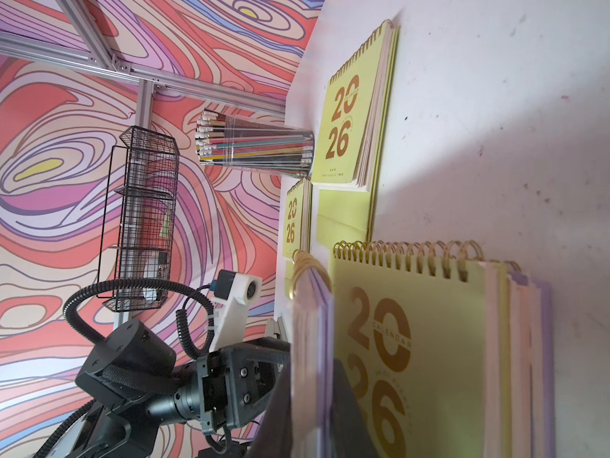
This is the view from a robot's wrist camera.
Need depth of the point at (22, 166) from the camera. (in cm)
About 63.4 centimeters.

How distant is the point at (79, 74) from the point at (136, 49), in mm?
About 171 millimeters.

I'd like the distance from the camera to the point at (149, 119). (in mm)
About 707 millimeters.

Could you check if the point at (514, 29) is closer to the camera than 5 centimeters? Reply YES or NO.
NO.

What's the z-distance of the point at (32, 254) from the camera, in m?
About 0.630 meters.

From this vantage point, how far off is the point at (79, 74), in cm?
About 67.7 centimeters.

